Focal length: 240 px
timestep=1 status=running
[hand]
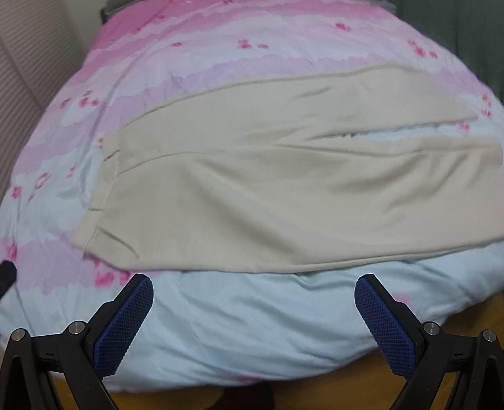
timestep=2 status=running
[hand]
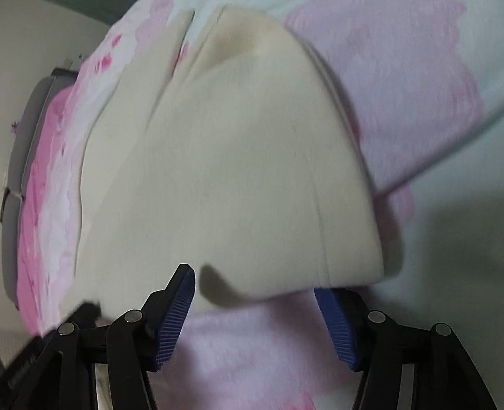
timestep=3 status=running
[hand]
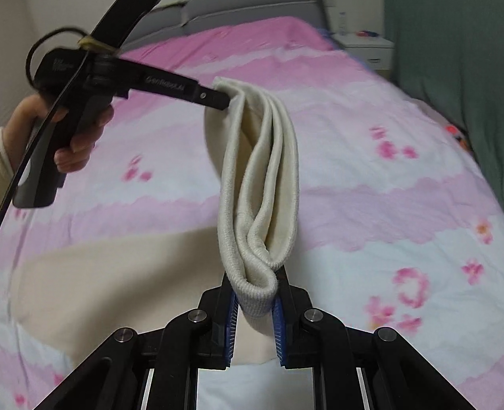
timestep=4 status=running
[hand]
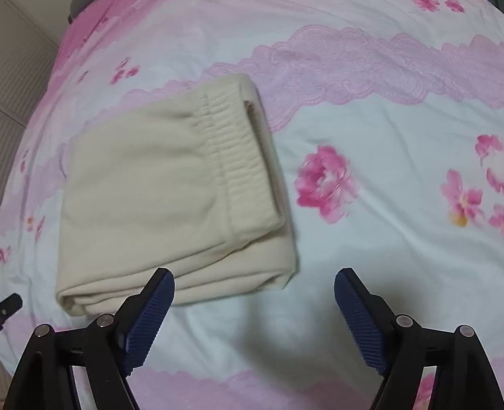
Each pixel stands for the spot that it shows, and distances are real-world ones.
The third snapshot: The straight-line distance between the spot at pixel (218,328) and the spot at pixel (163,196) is 0.427 m.
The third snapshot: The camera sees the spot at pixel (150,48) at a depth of 1.078 m.
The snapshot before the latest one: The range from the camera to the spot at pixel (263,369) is 0.270 m.
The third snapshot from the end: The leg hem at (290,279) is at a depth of 0.099 m.
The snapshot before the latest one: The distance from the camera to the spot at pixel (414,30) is 0.996 m.
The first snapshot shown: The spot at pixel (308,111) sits 0.445 m from the camera.
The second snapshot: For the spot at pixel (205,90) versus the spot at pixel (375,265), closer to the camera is the spot at pixel (375,265).
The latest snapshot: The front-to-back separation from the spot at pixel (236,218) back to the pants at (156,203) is 0.037 m.
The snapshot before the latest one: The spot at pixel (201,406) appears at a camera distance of 0.241 m.
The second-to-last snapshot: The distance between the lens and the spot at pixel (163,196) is 0.466 m.
